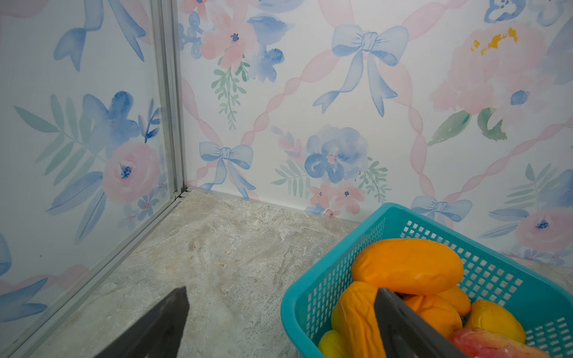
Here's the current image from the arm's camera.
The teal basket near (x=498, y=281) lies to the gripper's right.
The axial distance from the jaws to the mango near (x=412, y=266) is 5.1in.
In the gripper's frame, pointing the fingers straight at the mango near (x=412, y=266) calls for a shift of 6.9in right and 5.1in down.
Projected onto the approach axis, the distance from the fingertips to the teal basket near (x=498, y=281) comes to 6.2in.
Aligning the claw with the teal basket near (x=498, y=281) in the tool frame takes 13.7in right and 7.5in down.
